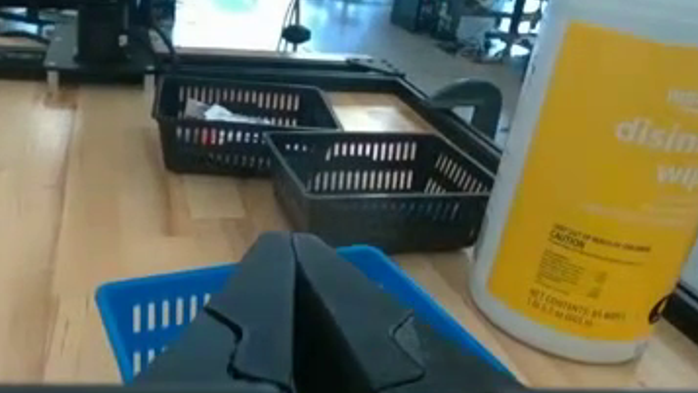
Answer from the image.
Measured from the camera, the blue tray at (165, 311) is 29.4 centimeters away.
The Euclidean distance from the blue tray at (165, 311) to point (30, 171) measures 25.2 centimeters.
The scene depth at point (634, 212) is 35.3 centimeters.
Relative to the camera, point (188, 208) sits at a depth of 46.8 centimeters.
The scene depth at point (102, 202) is 45.2 centimeters.
